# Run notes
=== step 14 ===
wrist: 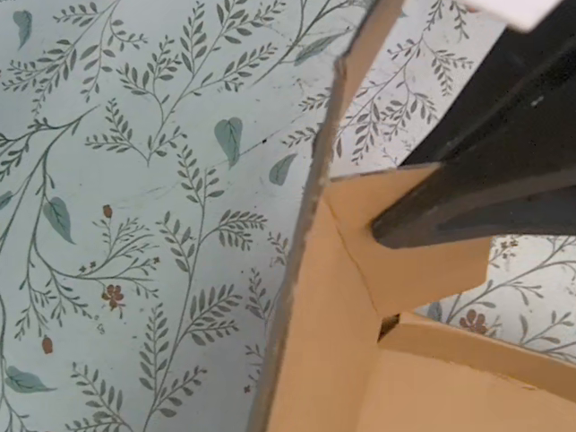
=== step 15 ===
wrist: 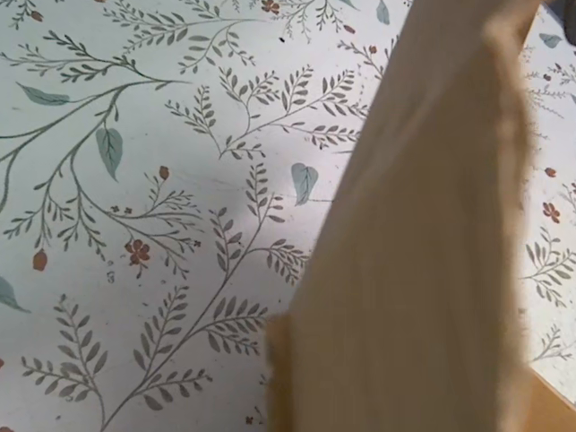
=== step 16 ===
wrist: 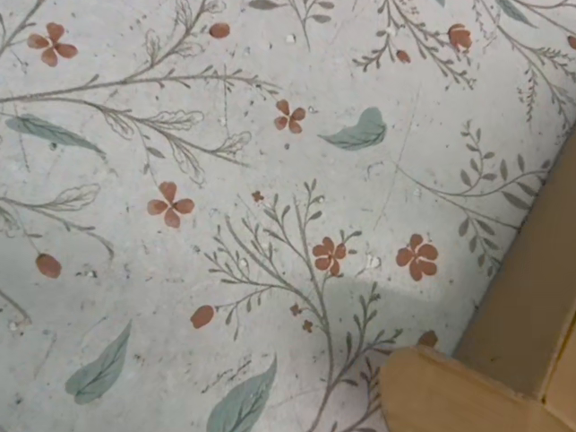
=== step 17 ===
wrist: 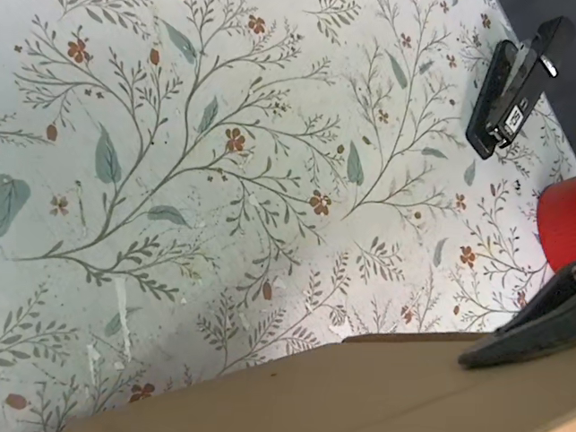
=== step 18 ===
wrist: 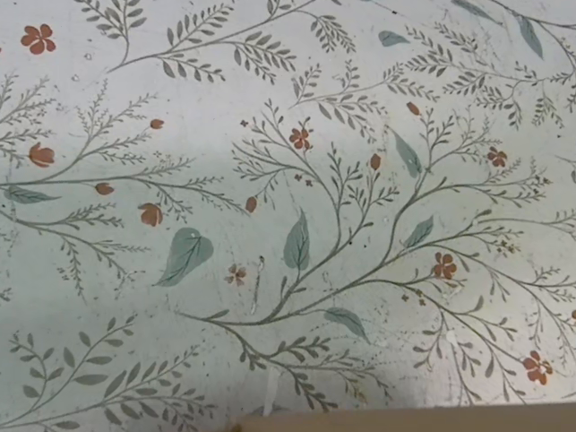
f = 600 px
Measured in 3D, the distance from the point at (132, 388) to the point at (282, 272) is 4 in.
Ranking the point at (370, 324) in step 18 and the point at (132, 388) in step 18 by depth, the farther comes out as the point at (370, 324) in step 18.
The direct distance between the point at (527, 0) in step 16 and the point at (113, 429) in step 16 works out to 9 in.
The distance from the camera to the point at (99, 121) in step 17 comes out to 13 in.
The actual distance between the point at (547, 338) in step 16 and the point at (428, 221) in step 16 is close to 3 in.
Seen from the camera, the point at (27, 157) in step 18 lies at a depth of 11 in.
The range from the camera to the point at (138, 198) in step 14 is 15 in.
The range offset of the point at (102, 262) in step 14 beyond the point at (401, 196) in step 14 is 8 in.
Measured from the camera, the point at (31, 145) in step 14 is 15 in away.
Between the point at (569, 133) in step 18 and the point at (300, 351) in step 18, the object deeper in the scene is the point at (569, 133) in step 18.
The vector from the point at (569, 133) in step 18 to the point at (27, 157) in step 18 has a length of 14 in.
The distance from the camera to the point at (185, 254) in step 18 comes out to 11 in.
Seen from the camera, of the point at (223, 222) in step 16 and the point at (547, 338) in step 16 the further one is the point at (223, 222) in step 16.
